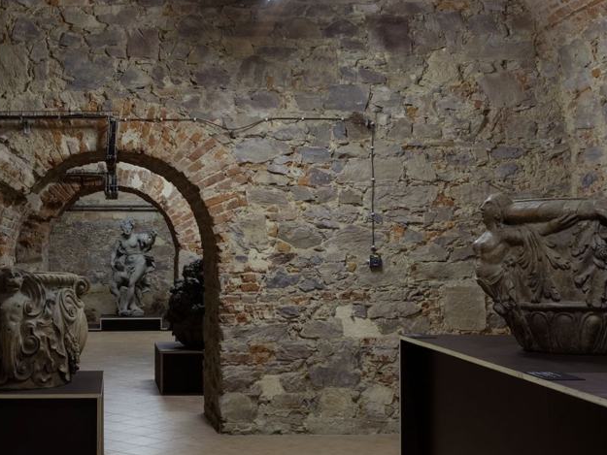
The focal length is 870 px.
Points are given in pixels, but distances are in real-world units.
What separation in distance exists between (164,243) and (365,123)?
10969 millimetres

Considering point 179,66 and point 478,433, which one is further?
point 179,66

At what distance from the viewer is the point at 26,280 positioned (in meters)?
4.80

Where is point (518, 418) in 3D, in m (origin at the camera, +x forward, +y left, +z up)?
(3.28, -0.81, -0.73)

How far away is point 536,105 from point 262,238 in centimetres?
242

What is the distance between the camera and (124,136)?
634 cm

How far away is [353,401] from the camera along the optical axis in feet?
21.4

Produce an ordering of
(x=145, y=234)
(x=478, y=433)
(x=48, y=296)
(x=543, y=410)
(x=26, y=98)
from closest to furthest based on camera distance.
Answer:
(x=543, y=410) → (x=478, y=433) → (x=48, y=296) → (x=26, y=98) → (x=145, y=234)

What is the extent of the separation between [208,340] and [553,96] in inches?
132

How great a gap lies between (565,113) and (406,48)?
1356 millimetres

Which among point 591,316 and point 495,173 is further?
point 495,173

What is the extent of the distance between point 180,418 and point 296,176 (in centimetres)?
222

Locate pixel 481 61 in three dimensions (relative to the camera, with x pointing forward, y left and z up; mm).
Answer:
(6827, -1393, 1301)

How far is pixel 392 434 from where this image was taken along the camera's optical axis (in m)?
6.49

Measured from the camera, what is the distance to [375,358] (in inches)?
258

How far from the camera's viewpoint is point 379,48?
265 inches

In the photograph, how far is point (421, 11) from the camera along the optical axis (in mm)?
6795

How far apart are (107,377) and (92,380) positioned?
181 inches

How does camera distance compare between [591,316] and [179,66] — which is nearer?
[591,316]

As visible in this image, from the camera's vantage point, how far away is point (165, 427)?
669 centimetres

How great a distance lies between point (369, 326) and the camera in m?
6.58

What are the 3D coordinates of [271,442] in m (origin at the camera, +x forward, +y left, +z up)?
(6.15, 0.23, -1.53)

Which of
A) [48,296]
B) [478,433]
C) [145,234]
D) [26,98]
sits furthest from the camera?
[145,234]
